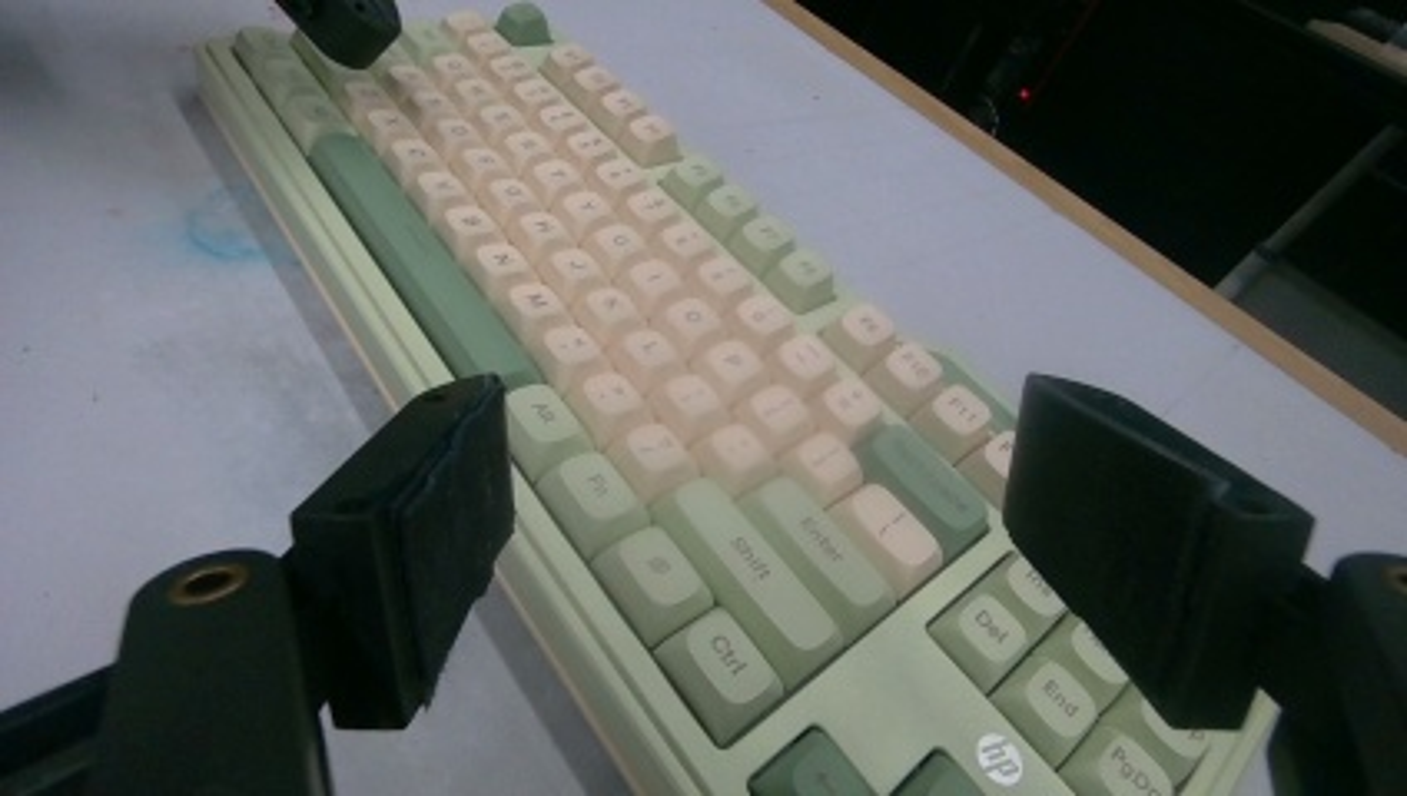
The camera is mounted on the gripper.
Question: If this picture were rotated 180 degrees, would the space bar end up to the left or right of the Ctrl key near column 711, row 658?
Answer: right

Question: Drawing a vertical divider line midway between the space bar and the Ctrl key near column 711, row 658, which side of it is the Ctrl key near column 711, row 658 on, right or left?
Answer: right

